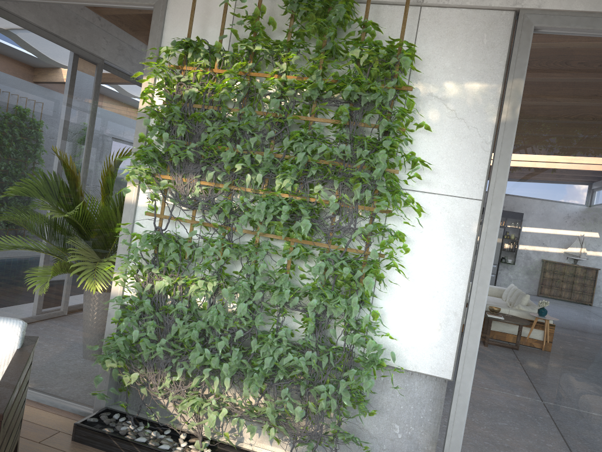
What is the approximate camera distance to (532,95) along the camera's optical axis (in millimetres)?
2624

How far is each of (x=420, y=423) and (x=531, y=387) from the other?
60cm

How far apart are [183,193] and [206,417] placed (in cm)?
125

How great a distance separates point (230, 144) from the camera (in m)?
2.79

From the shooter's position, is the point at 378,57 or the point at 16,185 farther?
the point at 16,185

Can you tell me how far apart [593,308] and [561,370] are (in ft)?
1.13

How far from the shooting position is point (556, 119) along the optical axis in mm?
2593

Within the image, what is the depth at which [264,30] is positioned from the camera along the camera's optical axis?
2905 millimetres

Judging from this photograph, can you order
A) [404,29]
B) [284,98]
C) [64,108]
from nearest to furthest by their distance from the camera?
[404,29], [284,98], [64,108]

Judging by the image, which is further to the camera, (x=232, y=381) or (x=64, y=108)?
(x=64, y=108)

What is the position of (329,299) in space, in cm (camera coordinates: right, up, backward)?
(15, -38, -271)

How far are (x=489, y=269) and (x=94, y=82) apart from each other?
8.60 feet

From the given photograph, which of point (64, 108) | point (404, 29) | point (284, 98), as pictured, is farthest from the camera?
point (64, 108)

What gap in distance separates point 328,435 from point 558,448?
1136 millimetres

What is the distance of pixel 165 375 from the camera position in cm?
297

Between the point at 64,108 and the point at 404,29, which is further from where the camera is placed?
the point at 64,108

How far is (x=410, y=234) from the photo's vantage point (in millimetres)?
2756

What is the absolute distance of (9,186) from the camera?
137 inches

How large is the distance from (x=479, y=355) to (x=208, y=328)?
1450 mm

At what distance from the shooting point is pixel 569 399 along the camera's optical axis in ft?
8.41

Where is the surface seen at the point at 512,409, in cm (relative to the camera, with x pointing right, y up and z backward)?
(107, -93, -263)

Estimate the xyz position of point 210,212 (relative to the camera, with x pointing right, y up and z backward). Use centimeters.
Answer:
(-49, 7, -285)

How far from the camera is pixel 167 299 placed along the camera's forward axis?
3133 millimetres
